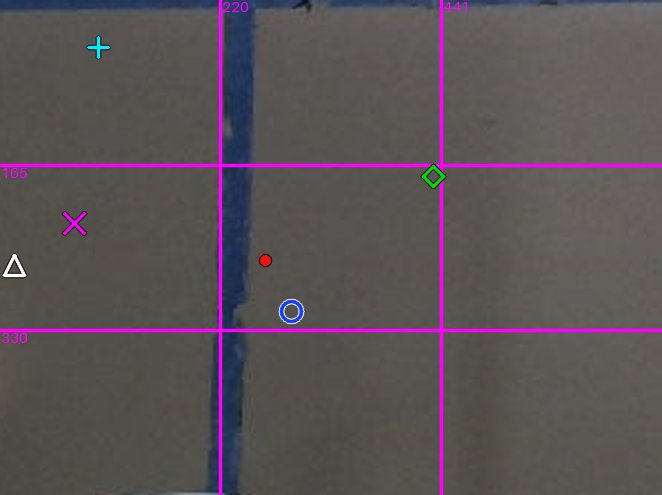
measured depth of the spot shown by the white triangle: 32.8 cm
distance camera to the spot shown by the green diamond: 32.0 cm
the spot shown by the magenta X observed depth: 32.8 cm
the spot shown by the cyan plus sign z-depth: 33.4 cm
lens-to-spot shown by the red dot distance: 32.2 cm
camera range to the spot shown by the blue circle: 31.9 cm
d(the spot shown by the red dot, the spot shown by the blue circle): 1.8 cm
